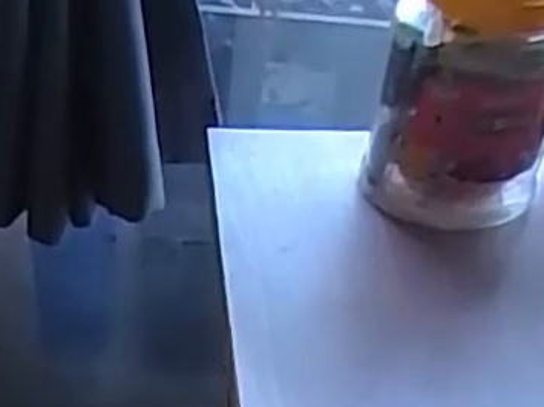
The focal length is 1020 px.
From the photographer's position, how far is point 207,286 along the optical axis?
43.46 inches

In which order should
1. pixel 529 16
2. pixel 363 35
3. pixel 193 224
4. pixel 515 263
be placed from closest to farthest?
pixel 529 16, pixel 515 263, pixel 193 224, pixel 363 35

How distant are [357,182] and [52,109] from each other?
0.222m

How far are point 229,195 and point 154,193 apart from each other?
0.359 ft

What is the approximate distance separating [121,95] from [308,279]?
0.184 metres

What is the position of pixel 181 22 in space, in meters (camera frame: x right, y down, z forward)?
(-0.063, -0.126, 0.707)

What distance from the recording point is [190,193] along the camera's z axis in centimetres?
93.6

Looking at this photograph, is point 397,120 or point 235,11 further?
point 235,11

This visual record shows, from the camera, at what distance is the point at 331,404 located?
20.93 inches

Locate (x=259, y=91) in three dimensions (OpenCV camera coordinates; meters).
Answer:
(-0.016, -0.143, 1.291)

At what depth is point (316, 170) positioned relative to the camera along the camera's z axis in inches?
27.50

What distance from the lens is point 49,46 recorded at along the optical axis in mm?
683

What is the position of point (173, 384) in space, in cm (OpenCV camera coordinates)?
(-13.8, 25.4, 142.1)

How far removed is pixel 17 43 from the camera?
68.9 cm

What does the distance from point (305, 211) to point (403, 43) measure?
0.418 ft

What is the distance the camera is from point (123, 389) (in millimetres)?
1439

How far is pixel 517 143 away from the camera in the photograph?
62.7 cm

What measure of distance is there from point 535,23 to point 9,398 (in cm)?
109.9

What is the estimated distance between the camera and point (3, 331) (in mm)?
1415

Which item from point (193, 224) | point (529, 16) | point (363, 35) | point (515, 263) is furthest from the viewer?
point (363, 35)

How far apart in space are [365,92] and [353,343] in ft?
2.352

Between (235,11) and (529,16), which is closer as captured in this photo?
(529,16)

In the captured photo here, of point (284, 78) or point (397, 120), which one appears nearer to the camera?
point (397, 120)
